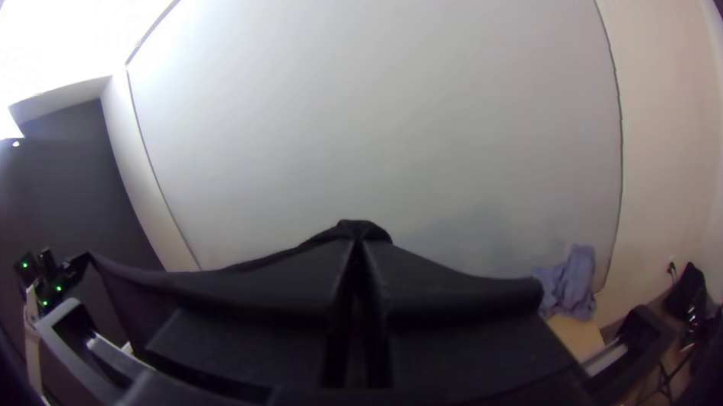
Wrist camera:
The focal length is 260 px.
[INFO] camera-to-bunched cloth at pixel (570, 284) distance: 16 in
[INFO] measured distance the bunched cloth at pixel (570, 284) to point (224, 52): 45 in
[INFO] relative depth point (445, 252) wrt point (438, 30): 10 in
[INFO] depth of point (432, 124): 24 in
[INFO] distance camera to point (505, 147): 23 in
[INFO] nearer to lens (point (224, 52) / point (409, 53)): Point (409, 53)
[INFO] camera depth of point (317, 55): 24 in
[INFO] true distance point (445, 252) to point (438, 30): 24 in
